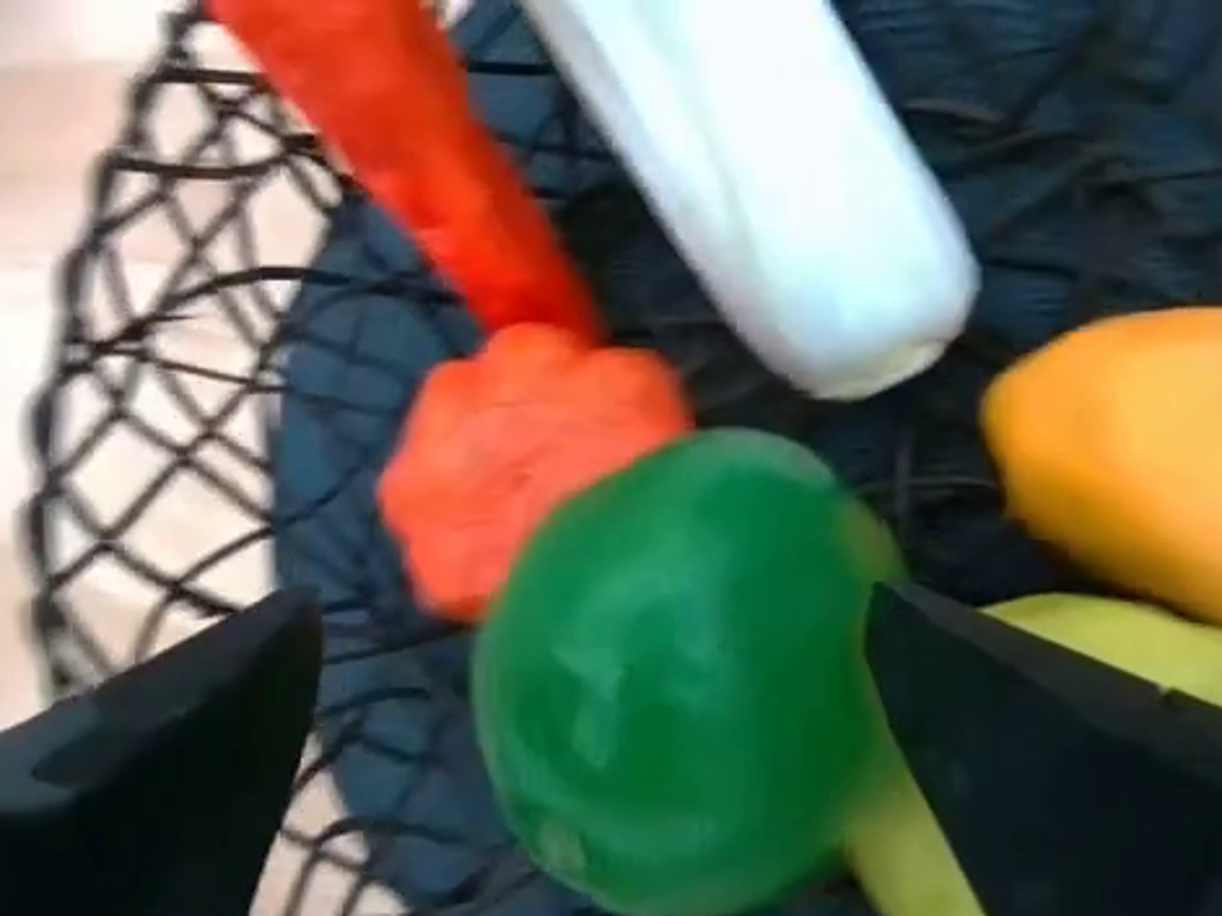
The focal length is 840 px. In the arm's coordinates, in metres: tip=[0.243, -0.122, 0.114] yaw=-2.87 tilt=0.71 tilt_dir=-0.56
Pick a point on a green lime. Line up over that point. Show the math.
Green lime: at (678, 660)
Where the gripper would land: (615, 612)
Gap right in the image ≈ 0.009 m
Gap up in the image ≈ -0.007 m
Image right, in the arm's axes = (cos(yaw), sin(yaw)) = (cos(-2.87), sin(-2.87)) = (-0.963, -0.268)
Image up, in the arm's axes = (-sin(yaw), cos(yaw)) = (0.268, -0.963)
Move = gap right × image right + gap up × image up = 0.009 × (-0.963, -0.268) + (-0.007) × (0.268, -0.963) = (-0.011, 0.004) m
Target = tip + move = (0.243, -0.122) + (-0.011, 0.004) = (0.232, -0.118) m
Length of the move = √((-0.011)² + 0.004²) = 0.012 m
Lined up before the move (within 0.02 m)? 0.012 < 0.02, so yes
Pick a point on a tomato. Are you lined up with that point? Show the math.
Tomato: at (509, 452)
Where the gripper would land: (615, 612)
Gap right in the image ≈ -0.043 m
Gap up in the image ≈ 0.033 m
Image right, in the arm's axes = (cos(yaw), sin(yaw)) = (cos(-2.87), sin(-2.87)) = (-0.963, -0.268)
Image up, in the arm's axes = (-sin(yaw), cos(yaw)) = (0.268, -0.963)
Move = gap right × image right + gap up × image up = -0.043 × (-0.963, -0.268) + 0.033 × (0.268, -0.963) = (0.050, -0.020) m
Target = tip + move = (0.243, -0.122) + (0.050, -0.020) = (0.293, -0.142) m
Length of the move = √(0.050² + (-0.020)²) = 0.054 m
Lined up (within 0.02 m)? 0.054 ≥ 0.02, so no
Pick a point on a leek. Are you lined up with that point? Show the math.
Leek: at (756, 156)
Where the gripper would land: (615, 612)
Gap right in the image ≈ 0.014 m
Gap up in the image ≈ 0.080 m
Image right, in the arm's axes = (cos(yaw), sin(yaw)) = (cos(-2.87), sin(-2.87)) = (-0.963, -0.268)
Image up, in the arm's axes = (-sin(yaw), cos(yaw)) = (0.268, -0.963)
Move = gap right × image right + gap up × image up = 0.014 × (-0.963, -0.268) + 0.080 × (0.268, -0.963) = (0.008, -0.081) m
Target = tip + move = (0.243, -0.122) + (0.008, -0.081) = (0.251, -0.203) m
Length of the move = √(0.008² + (-0.081)²) = 0.081 m
Lined up (within 0.02 m)? 0.081 ≥ 0.02, so no
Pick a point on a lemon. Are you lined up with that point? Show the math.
Lemon: at (1171, 442)
Where the gripper would land: (615, 612)
Gap right in the image ≈ 0.073 m
Gap up in the image ≈ 0.026 m
Image right, in the arm's axes = (cos(yaw), sin(yaw)) = (cos(-2.87), sin(-2.87)) = (-0.963, -0.268)
Image up, in the arm's axes = (-sin(yaw), cos(yaw)) = (0.268, -0.963)
Move = gap right × image right + gap up × image up = 0.073 × (-0.963, -0.268) + 0.026 × (0.268, -0.963) = (-0.063, -0.045) m
Target = tip + move = (0.243, -0.122) + (-0.063, -0.045) = (0.180, -0.167) m
Length of the move = √((-0.063)² + (-0.045)²) = 0.077 m
Lined up (within 0.02 m)? 0.077 ≥ 0.02, so no
